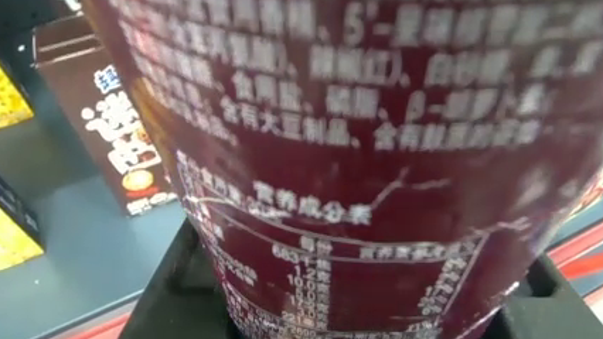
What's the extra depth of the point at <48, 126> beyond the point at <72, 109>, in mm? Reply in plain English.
The point at <48, 126> is farther by 151 mm.
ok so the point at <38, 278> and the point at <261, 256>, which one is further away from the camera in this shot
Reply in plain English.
The point at <38, 278> lies farther out.
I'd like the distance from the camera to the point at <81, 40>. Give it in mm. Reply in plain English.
The depth is 264 mm.
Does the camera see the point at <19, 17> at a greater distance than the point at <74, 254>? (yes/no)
Yes.
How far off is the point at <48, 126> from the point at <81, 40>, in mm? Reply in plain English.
About 200 mm.
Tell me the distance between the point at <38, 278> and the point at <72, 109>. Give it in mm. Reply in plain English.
Somewhere around 140 mm.
